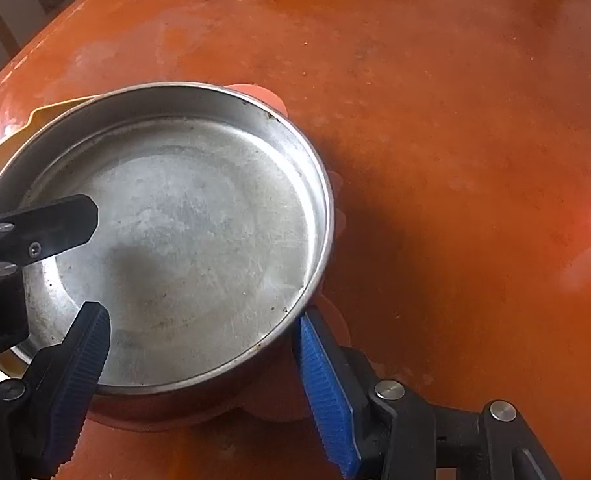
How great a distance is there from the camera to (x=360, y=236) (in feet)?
0.615

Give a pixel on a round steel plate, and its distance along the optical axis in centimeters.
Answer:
(184,217), 15.8 centimeters

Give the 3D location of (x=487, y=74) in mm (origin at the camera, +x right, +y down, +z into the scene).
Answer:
(141, -109, 243)

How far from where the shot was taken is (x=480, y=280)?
0.577 feet

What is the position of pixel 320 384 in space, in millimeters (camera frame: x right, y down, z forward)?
(7, 35, 95)

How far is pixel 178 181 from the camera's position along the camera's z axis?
0.542 ft

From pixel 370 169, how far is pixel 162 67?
0.161 m

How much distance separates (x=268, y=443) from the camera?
0.145 meters

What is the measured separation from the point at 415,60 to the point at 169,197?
0.193m

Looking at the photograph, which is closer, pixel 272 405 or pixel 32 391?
pixel 32 391

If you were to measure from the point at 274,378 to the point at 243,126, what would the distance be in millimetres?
107

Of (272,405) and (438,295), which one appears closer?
(272,405)

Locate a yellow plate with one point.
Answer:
(48, 112)

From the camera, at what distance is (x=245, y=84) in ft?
0.780

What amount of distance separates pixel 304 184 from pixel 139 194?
70mm

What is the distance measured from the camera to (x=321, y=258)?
0.426 feet

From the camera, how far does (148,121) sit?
174 millimetres

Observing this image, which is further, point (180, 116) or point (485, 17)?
point (485, 17)

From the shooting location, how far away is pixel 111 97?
0.522 ft

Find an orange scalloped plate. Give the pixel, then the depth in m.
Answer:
(269,406), 0.146 m
